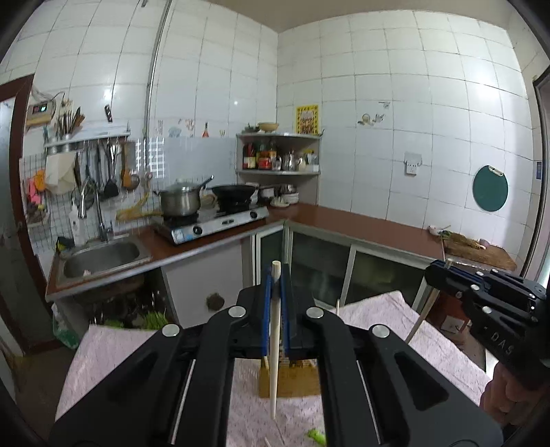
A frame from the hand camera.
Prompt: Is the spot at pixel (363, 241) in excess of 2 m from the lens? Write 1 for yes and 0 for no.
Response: 0

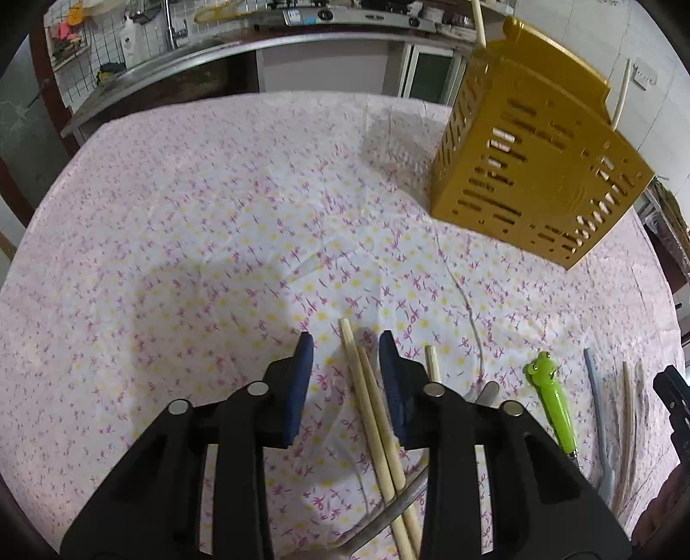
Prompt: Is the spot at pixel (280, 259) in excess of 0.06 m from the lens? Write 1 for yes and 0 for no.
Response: 1

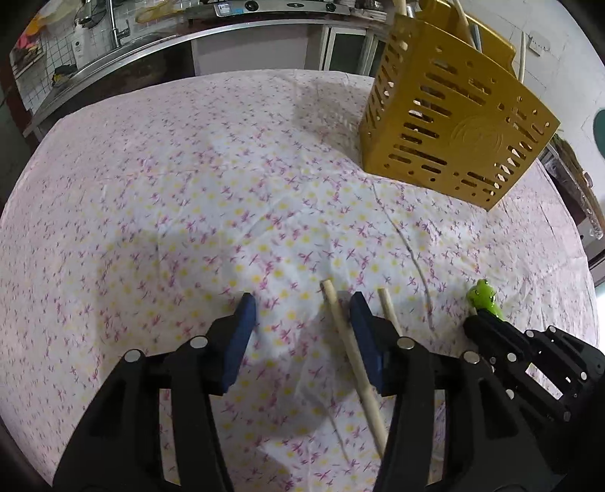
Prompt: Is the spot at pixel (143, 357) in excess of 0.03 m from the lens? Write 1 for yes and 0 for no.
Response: 1

